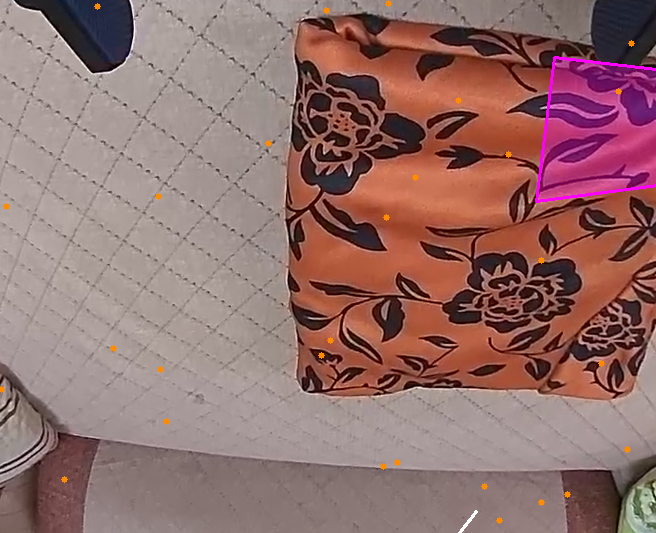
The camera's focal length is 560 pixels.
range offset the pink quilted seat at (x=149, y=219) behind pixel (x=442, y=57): 14.5cm
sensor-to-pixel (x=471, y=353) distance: 35.2cm
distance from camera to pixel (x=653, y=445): 57.9cm
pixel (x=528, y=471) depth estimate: 68.1cm
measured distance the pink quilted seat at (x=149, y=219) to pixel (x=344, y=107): 19.2cm
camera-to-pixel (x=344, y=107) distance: 24.6cm
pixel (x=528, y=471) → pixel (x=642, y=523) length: 17.5cm
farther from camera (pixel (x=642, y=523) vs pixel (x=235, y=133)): Pixel (x=642, y=523)
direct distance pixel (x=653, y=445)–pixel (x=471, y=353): 41.5cm
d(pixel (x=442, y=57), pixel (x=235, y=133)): 13.5cm
